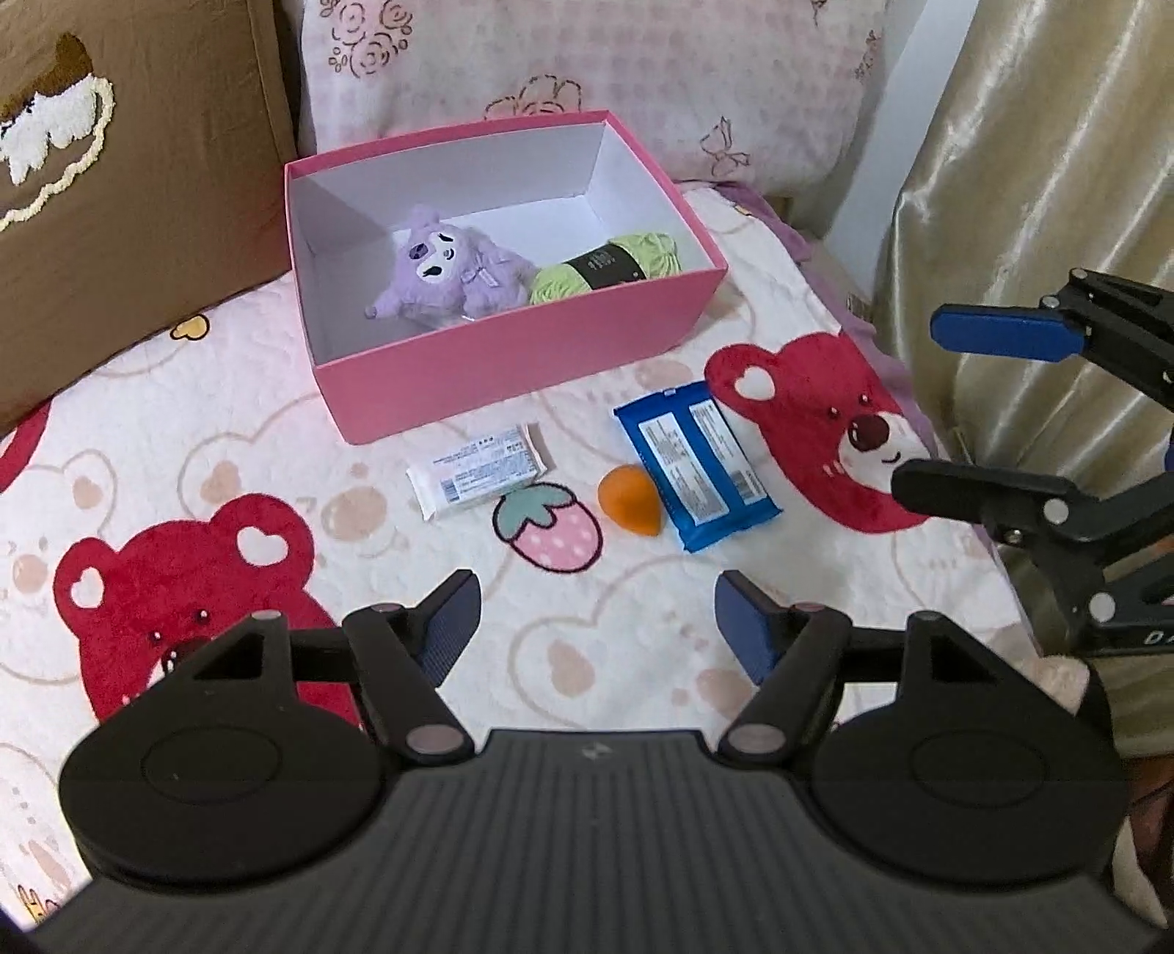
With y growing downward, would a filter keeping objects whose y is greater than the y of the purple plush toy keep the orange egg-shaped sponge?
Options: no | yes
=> yes
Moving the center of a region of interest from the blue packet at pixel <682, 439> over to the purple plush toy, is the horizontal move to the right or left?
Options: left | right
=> left
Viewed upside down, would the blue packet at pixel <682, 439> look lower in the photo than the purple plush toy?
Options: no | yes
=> no
